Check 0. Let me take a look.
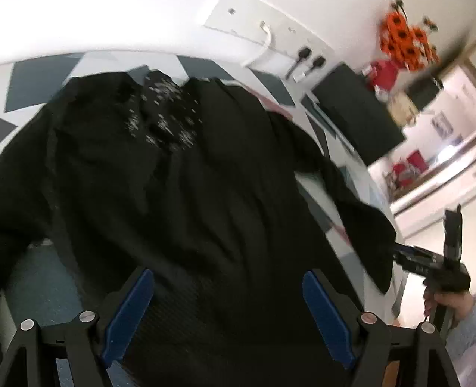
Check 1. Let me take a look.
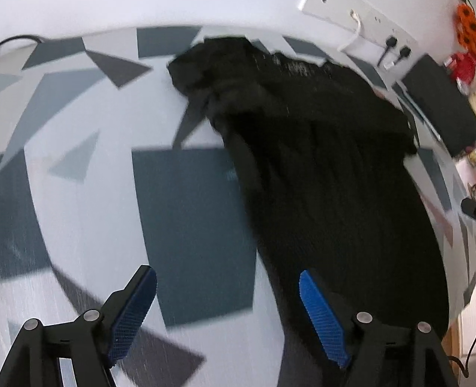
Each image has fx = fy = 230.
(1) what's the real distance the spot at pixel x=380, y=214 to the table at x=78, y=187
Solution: 28.9 cm
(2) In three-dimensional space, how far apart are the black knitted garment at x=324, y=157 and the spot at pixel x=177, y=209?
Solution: 14.9 cm
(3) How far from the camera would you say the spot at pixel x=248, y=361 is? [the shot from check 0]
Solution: 14.5 cm
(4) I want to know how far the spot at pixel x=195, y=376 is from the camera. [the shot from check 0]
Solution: 12.0 cm
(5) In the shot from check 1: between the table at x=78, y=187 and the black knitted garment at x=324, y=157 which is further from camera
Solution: The black knitted garment
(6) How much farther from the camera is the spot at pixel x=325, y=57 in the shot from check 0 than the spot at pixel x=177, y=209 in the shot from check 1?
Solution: 36.4 cm
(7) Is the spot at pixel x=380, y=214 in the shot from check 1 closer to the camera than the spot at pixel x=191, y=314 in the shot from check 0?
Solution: No
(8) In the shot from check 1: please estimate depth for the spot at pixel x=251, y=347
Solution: 13.3 cm
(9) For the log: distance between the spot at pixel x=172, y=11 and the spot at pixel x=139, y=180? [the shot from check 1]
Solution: 34.5 cm
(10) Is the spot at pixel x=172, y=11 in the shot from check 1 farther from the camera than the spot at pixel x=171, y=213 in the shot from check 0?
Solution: Yes
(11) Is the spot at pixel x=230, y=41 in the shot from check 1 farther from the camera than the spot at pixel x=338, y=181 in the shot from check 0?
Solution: No
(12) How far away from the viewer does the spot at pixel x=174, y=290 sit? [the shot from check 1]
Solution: 13.9 cm
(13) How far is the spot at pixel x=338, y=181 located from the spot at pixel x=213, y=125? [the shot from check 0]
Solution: 20.9 cm
